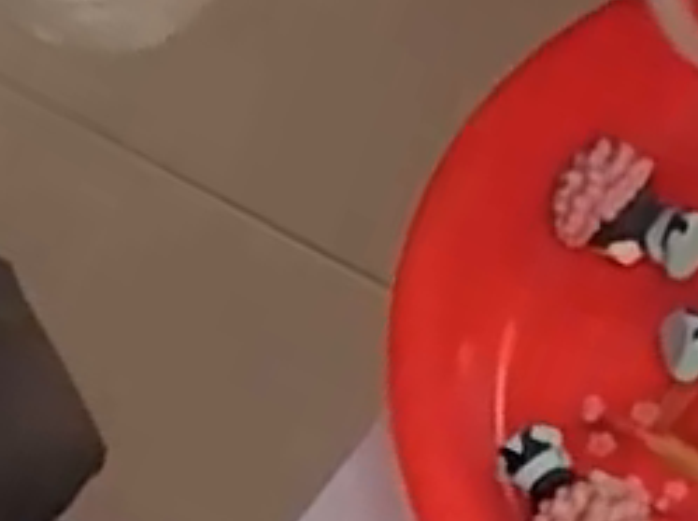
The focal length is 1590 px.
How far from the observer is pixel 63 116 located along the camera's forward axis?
1.410m

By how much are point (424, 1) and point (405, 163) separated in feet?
0.432

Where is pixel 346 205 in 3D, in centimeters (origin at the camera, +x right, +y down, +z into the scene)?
(-0.2, -4.5, 132.3)

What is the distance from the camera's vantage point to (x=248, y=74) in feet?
4.387

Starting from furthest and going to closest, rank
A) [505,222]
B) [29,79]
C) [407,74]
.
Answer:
[29,79] → [407,74] → [505,222]

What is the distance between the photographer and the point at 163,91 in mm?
1368

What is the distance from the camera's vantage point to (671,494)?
0.262 m

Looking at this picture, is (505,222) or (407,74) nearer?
(505,222)

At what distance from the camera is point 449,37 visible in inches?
49.09

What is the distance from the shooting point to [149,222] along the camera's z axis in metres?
1.385

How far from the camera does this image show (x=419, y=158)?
1.291 meters

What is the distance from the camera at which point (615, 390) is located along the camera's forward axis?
27.6cm

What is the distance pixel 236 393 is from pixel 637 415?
3.675 ft

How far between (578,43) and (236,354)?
1.094 meters

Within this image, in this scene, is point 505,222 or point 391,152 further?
point 391,152

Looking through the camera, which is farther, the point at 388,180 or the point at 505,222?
the point at 388,180

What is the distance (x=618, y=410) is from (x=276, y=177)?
108.0 centimetres

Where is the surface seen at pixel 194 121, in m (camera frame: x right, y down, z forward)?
(-0.129, -0.116, 1.364)

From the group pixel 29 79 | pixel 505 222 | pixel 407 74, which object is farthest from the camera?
pixel 29 79

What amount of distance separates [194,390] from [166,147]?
0.211m

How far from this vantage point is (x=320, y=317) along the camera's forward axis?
4.412 ft

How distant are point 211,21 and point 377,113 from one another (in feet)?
0.530

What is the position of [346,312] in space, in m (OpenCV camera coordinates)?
(-0.002, 0.043, 1.332)
